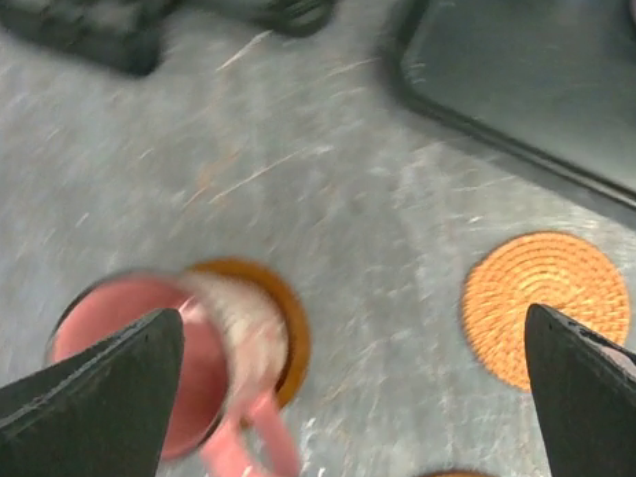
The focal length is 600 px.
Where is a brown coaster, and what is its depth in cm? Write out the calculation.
Position in the image: (548, 270)
Endpoints: (468, 340), (615, 268)
Size in the image = √((615 - 468)² + (340 - 268)²) = 164 px
Real size ≈ 10.0 cm
Distance from the camera = focal length · real size / size in the image = 600 · 10.0 / 164 = 36.6 cm
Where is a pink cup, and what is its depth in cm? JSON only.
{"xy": [234, 334], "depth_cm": 26.5}
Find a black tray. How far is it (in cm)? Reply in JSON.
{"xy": [521, 59], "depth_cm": 38.1}
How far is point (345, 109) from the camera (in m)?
0.39
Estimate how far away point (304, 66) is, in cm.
39.5
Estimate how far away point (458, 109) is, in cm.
38.2
